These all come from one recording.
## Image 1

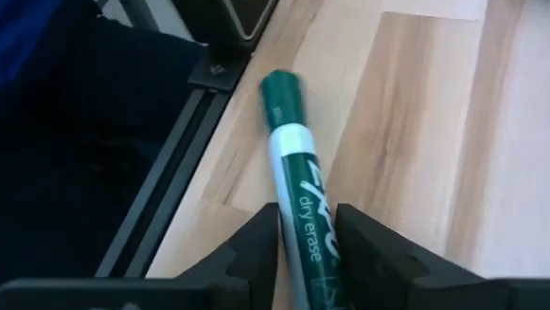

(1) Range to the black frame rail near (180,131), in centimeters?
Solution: Measured from the camera, the black frame rail near (180,131) is 12.5 cm away.
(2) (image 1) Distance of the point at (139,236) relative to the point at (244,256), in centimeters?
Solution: From the point at (244,256) to the point at (139,236) it is 6.0 cm.
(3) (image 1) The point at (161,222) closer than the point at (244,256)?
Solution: nope
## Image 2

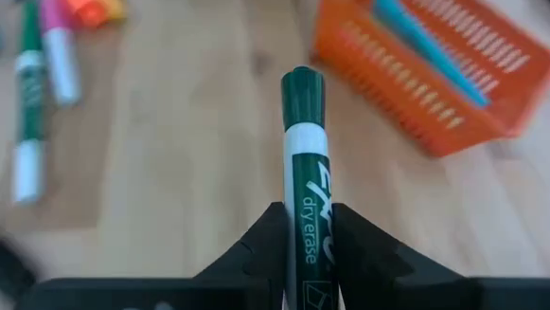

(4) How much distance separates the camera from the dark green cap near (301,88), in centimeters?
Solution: Relative to the camera, the dark green cap near (301,88) sits at a depth of 11.4 cm.
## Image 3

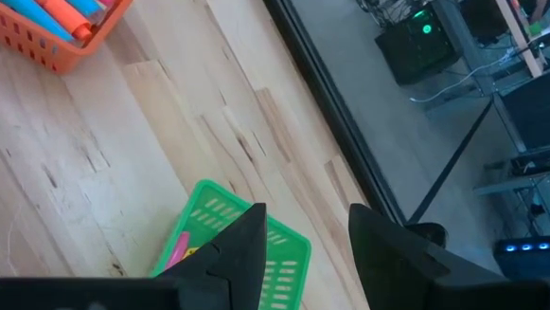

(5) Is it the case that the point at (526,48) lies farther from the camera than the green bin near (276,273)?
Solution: yep
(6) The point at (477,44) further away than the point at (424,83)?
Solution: nope
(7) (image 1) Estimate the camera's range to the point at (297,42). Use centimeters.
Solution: The camera sees the point at (297,42) at a depth of 13.3 cm.
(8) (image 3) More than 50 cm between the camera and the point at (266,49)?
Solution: nope
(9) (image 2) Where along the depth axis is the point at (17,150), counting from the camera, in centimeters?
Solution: The photo places the point at (17,150) at a depth of 15.8 cm.
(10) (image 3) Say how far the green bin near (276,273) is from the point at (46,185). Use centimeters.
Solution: The estimated distance from the point at (46,185) to the green bin near (276,273) is 18.2 cm.
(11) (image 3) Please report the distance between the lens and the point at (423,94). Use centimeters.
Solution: The point at (423,94) is at a depth of 283.0 cm.
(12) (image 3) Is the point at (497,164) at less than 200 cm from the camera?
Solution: nope
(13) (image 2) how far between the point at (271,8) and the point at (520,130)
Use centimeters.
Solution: The straight-line distance between the point at (271,8) and the point at (520,130) is 20.1 cm.
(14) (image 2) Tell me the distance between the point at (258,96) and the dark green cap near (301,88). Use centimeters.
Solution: Measured in 3D, the distance from the point at (258,96) to the dark green cap near (301,88) is 10.0 cm.
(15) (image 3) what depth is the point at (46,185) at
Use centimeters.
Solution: The point at (46,185) lies at roughly 20.7 cm from the camera.
